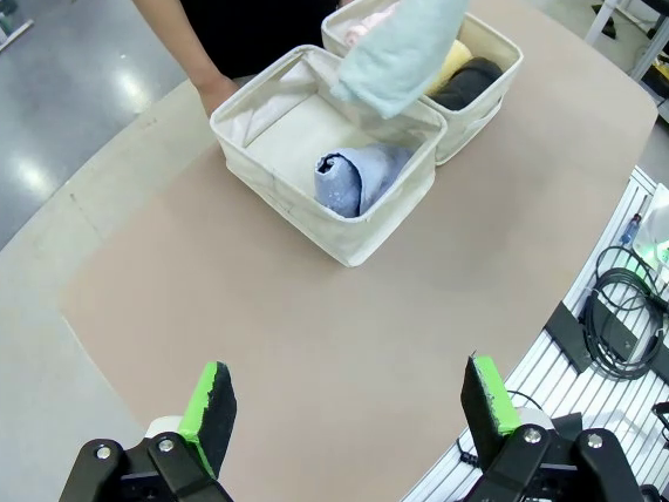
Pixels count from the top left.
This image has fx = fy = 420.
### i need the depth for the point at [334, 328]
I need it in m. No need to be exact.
About 0.58 meters

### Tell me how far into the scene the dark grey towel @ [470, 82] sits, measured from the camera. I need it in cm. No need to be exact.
About 63 centimeters

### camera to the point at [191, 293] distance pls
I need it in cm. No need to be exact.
About 60 centimeters

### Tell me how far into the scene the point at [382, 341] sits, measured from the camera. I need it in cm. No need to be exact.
About 58 centimeters

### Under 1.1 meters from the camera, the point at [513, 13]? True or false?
True

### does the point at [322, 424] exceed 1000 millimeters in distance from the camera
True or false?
False

